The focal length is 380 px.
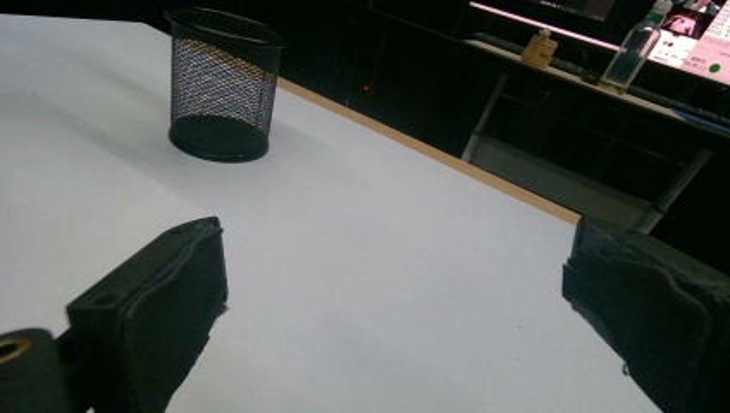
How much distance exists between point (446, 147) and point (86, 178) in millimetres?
1672

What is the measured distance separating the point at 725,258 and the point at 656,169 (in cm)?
67.0

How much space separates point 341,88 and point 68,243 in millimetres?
1672

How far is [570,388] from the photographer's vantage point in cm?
20.3

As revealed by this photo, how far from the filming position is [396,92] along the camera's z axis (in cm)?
184.3

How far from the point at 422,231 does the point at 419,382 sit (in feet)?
0.45

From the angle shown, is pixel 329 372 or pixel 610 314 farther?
pixel 329 372

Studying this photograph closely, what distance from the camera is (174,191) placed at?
0.25 metres

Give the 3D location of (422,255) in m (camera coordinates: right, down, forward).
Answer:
(0.042, 0.036, 0.272)

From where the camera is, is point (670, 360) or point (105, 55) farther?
point (105, 55)

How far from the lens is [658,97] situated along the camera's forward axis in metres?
1.23

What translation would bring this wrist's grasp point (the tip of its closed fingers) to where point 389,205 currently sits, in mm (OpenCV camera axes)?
(13, -7, 209)

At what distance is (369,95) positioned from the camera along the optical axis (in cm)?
193.1

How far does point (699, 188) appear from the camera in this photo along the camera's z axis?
1.46m

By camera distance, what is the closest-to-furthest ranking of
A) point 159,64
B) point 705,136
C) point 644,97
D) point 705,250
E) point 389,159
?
point 389,159 → point 159,64 → point 705,136 → point 644,97 → point 705,250

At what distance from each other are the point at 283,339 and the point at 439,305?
0.10 m

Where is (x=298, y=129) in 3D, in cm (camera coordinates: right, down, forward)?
(-7.1, -8.3, 40.8)

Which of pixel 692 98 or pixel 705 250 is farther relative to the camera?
pixel 705 250

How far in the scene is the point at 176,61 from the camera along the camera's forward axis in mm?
274

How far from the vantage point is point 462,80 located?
165.8cm

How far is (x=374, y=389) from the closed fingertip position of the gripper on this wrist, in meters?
0.10

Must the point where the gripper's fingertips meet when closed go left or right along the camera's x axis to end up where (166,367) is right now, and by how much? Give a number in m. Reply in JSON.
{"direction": "left", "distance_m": 0.043}

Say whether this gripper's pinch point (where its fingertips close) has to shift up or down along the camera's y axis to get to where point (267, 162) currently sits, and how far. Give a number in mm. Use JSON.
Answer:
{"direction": "up", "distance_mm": 44}

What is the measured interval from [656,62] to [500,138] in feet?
1.98

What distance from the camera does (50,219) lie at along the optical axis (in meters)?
0.20

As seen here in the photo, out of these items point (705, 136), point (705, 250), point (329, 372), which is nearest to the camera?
point (329, 372)

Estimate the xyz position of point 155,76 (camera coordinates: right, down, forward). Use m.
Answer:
(-0.234, -0.146, 0.417)
